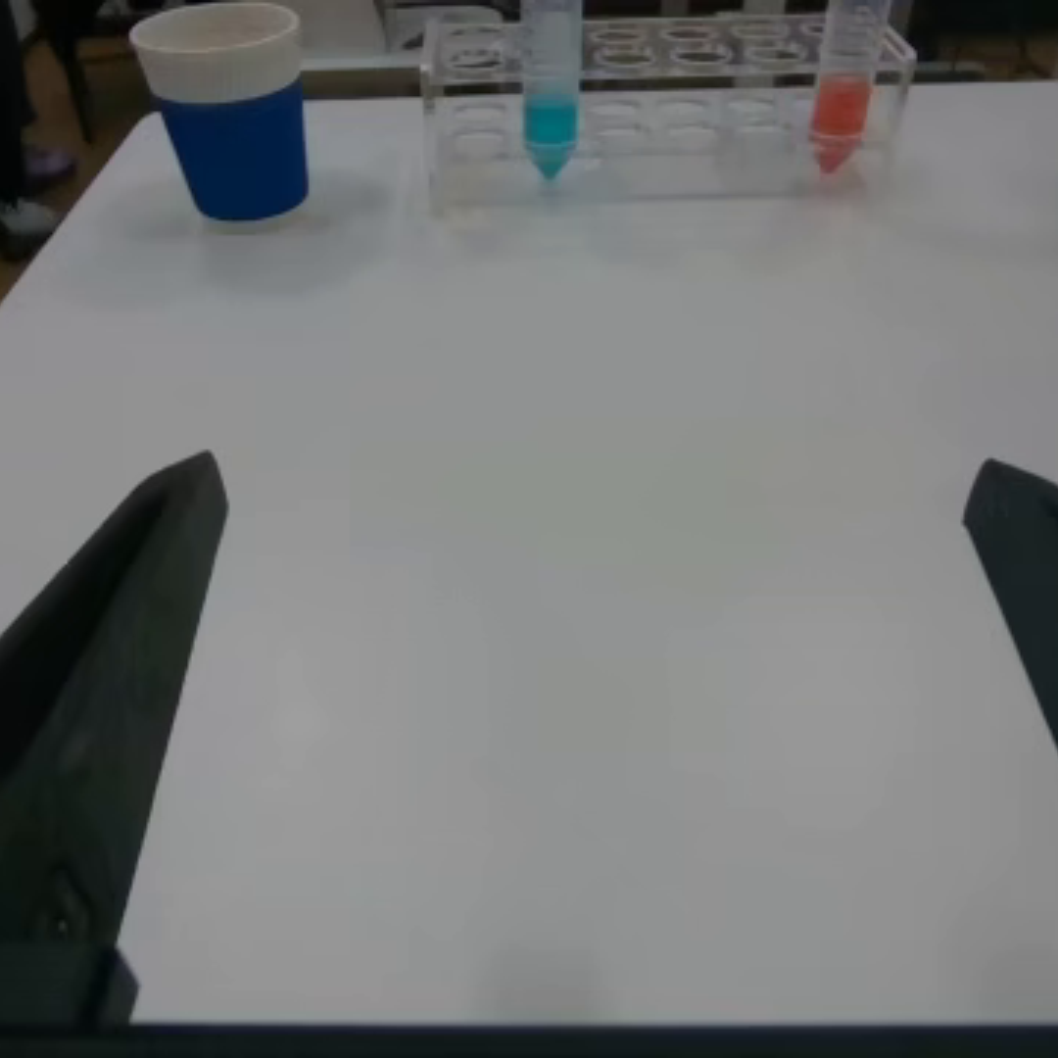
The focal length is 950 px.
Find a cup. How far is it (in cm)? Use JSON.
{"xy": [233, 77], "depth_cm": 42.2}
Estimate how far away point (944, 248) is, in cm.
45.5
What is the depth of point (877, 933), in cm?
22.2
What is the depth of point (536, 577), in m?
0.307
